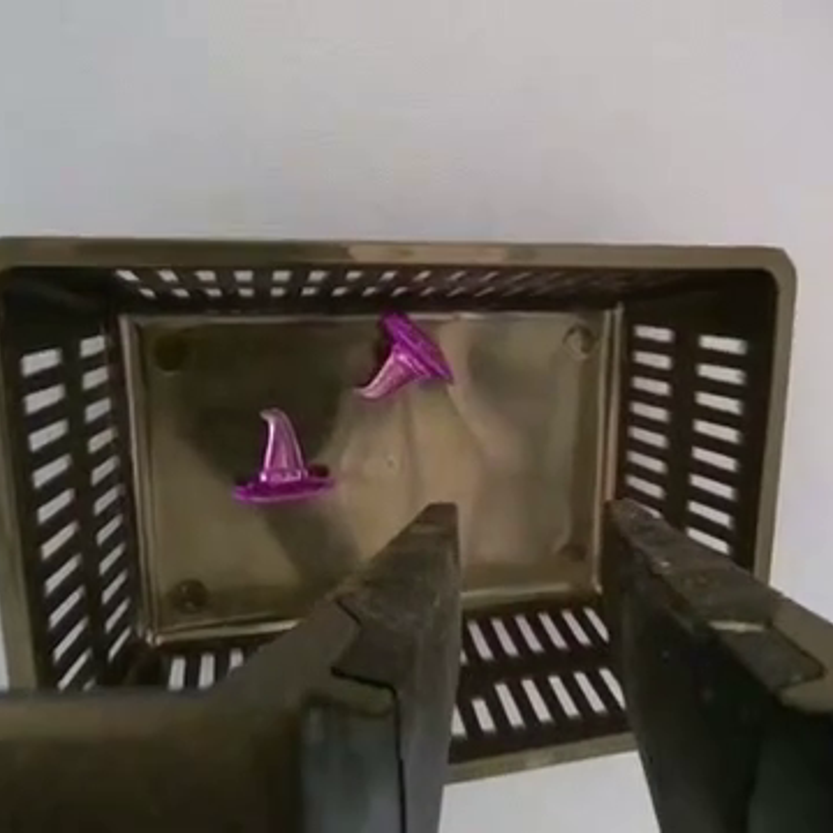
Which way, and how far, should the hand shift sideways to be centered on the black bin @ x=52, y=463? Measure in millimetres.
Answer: 88 millimeters left
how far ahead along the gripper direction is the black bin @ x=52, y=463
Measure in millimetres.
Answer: 31 millimeters
